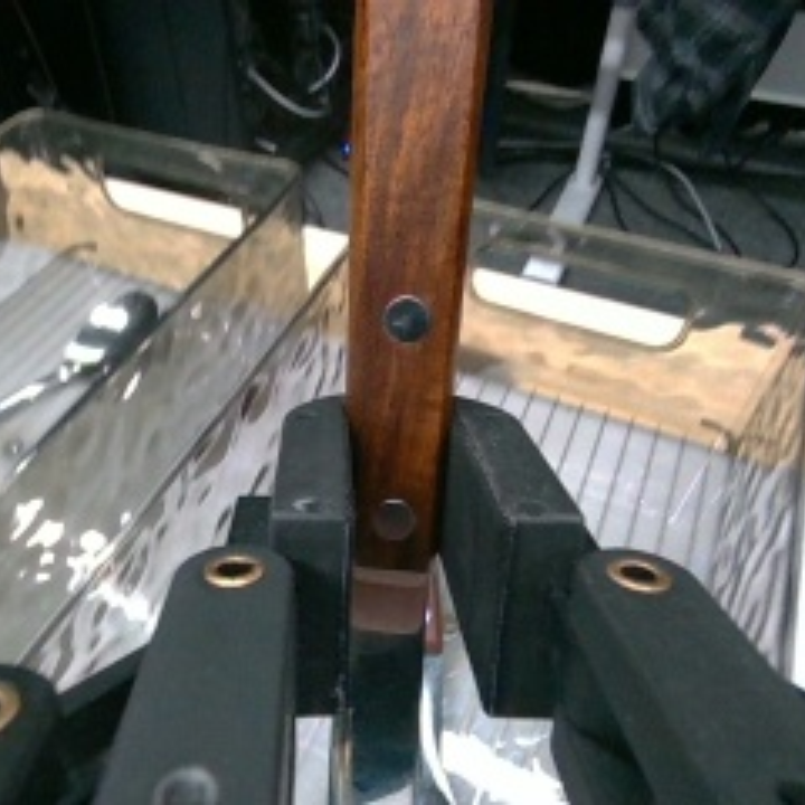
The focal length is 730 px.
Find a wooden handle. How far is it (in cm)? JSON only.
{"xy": [424, 38], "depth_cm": 7.4}
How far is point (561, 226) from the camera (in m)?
0.265
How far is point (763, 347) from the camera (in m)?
0.258
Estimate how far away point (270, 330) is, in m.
0.311
